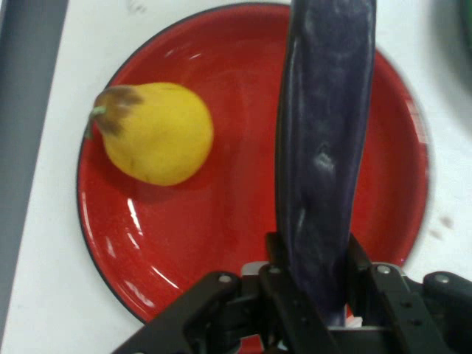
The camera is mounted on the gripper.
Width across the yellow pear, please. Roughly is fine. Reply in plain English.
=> Approximately 81mm.
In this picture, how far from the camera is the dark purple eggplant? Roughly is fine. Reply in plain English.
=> The dark purple eggplant sits about 156mm away.
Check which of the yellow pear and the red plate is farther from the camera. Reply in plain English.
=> The red plate sits farther back.
